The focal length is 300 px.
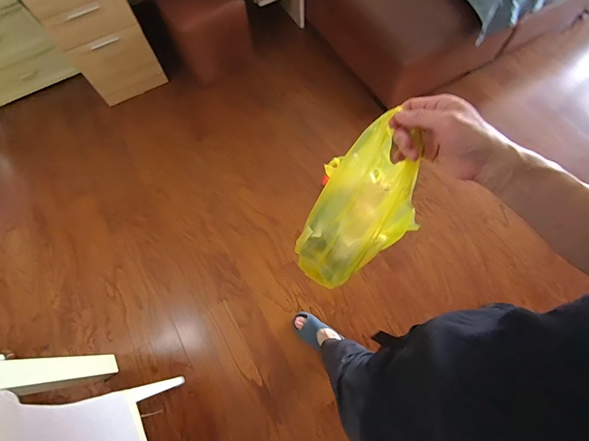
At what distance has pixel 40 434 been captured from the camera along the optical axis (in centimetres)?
55.4

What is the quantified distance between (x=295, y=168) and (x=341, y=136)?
36.9 cm

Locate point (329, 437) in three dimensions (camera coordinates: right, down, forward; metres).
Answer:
(0.138, 0.866, 1.210)

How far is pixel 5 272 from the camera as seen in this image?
1530mm

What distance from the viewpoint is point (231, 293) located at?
1445 mm

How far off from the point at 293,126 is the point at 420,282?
44.60 inches

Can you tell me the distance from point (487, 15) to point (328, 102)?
836 millimetres

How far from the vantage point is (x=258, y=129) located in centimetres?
174.6

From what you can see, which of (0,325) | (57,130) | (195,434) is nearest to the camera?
(195,434)

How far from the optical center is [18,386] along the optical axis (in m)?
0.866

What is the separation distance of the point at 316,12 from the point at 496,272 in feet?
5.855

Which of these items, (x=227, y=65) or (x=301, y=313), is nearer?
(x=301, y=313)

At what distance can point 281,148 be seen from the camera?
1709 mm

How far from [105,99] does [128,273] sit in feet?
3.462

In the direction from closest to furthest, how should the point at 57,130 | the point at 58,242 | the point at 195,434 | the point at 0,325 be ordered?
the point at 195,434 < the point at 0,325 < the point at 58,242 < the point at 57,130

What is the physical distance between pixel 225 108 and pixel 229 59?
26.4 centimetres

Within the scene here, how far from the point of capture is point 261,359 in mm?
1343

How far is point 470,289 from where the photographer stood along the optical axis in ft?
4.697

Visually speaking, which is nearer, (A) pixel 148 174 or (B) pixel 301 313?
(B) pixel 301 313

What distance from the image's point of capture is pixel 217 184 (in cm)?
166.3

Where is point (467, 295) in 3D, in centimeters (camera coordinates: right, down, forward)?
(81.3, 35.3, 142.9)

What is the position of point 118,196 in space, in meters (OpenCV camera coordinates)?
(-0.963, -0.130, 1.658)

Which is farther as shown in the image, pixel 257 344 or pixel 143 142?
pixel 143 142
